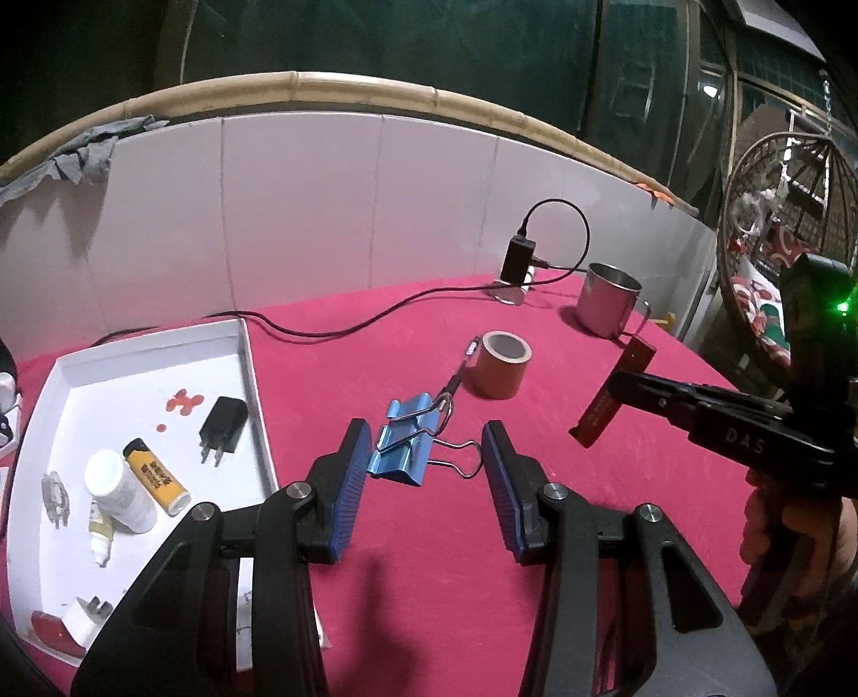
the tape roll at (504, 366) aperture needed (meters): 0.045
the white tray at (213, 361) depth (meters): 0.297
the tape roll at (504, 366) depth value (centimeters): 29.3
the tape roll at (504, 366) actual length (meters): 0.068
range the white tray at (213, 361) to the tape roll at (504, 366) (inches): 11.6
